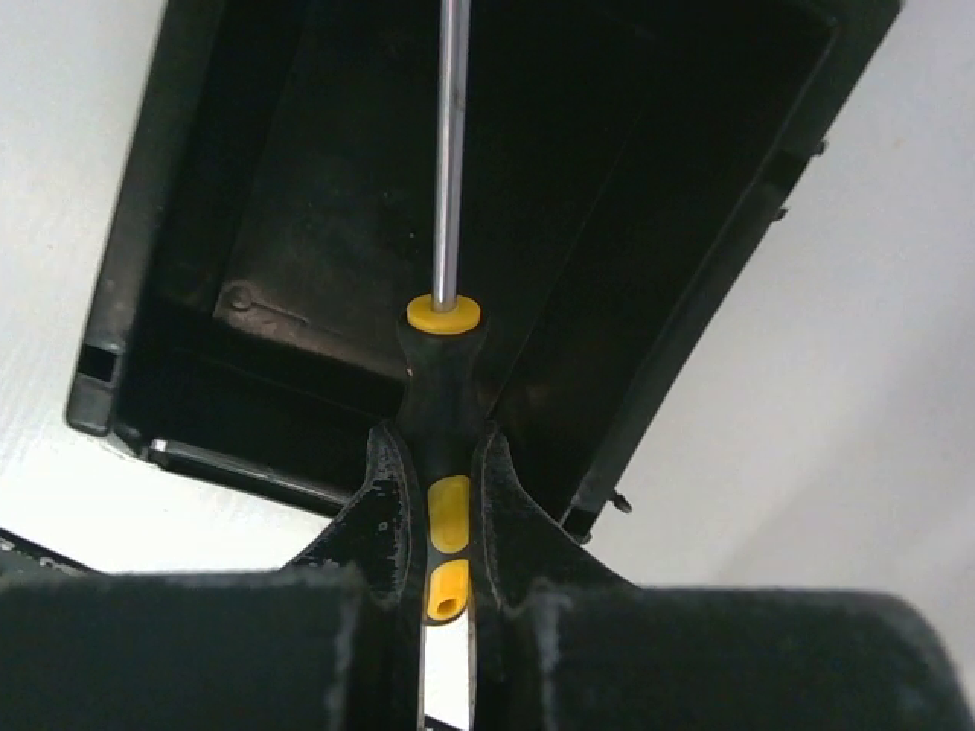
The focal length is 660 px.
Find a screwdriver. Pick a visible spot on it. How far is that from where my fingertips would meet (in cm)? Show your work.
Where the fingertips would meet: at (451, 440), depth ≈ 14.9 cm
Screwdriver: at (441, 328), depth ≈ 12.0 cm
Forward = object depth - fingertip depth = 12.0 - 14.9 = -2.9 cm
Right of the fingertips ≈ -0.2 cm
Down from the fingertips ≈ -2.4 cm
Distance = √(forward² + right² + down²) = √((-2.9)² + (-0.2)² + (-2.4)²) = 3.8 cm
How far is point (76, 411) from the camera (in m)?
0.15
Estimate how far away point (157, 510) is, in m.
0.24
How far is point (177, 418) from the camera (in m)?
0.18
